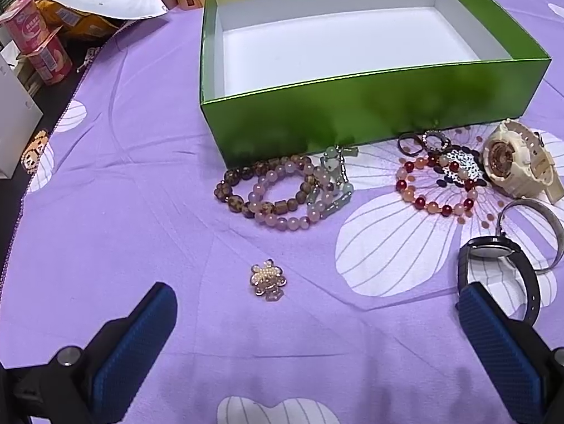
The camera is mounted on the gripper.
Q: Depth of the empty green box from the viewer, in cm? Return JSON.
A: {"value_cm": 24}
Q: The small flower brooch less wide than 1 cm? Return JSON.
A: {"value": false}
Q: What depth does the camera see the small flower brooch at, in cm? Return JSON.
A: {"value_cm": 20}
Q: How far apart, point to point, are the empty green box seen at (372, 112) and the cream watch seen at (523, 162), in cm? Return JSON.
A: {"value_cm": 12}
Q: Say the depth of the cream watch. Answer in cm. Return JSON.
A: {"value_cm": 21}
